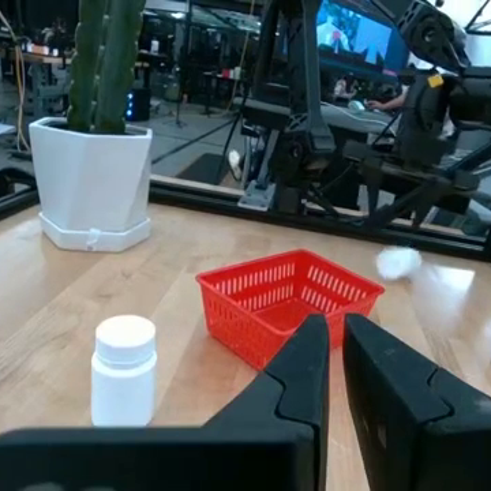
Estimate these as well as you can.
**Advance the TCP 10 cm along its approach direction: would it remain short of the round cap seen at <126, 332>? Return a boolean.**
True

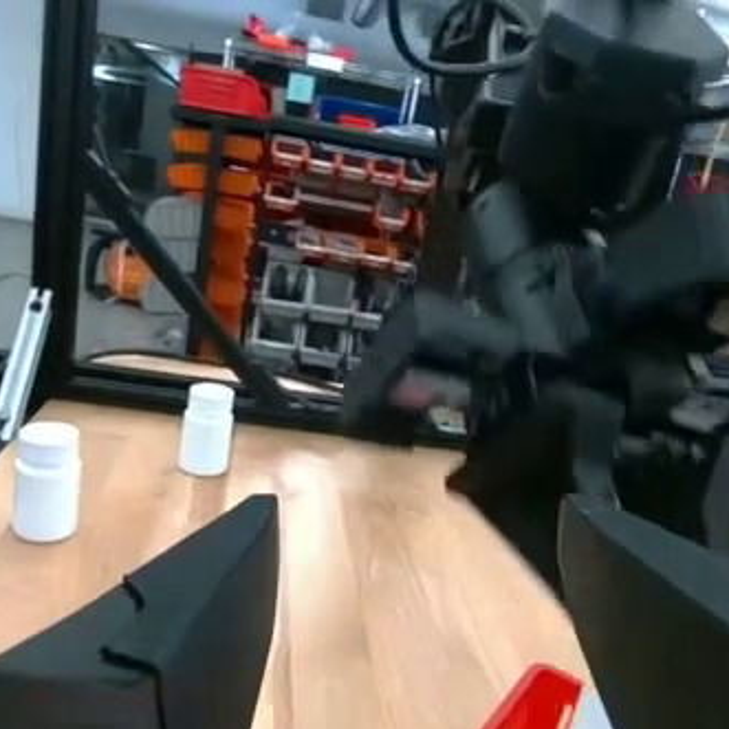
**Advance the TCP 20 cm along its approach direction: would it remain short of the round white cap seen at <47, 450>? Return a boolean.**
True

